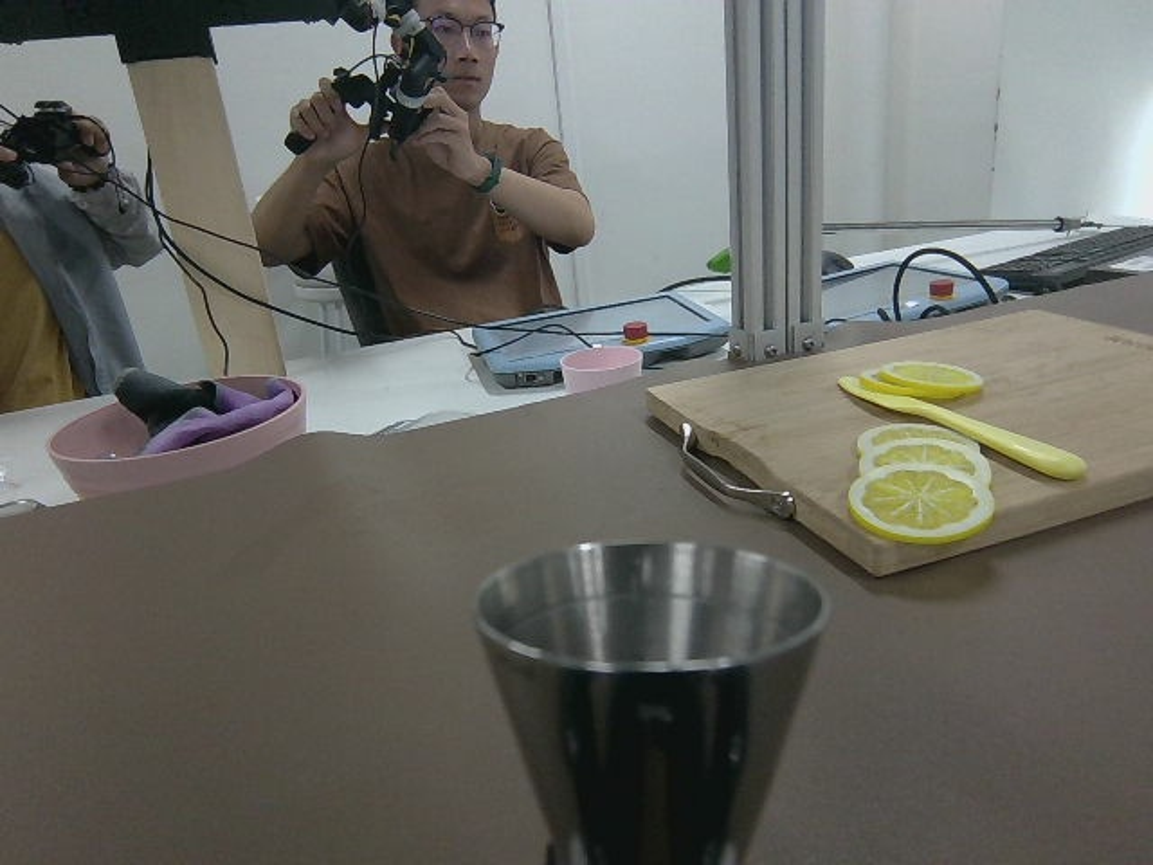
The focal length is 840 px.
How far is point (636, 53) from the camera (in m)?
2.434
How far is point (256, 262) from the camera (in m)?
1.057
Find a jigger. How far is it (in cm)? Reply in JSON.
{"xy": [710, 626], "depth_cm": 22.3}
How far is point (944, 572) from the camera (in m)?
0.351
